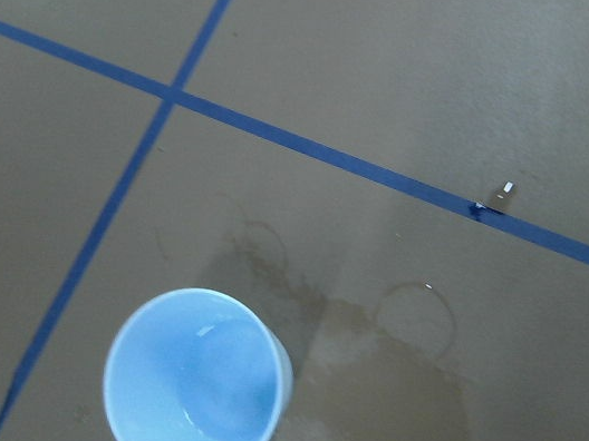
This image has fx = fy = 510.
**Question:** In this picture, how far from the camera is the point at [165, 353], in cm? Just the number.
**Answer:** 28.2

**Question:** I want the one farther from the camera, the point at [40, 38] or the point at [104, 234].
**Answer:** point at [40, 38]

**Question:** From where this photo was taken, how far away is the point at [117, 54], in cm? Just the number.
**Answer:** 40.2

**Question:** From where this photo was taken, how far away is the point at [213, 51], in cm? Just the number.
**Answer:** 38.7

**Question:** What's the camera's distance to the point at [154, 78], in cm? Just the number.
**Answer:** 38.8

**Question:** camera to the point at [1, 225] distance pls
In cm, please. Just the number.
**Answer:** 37.3

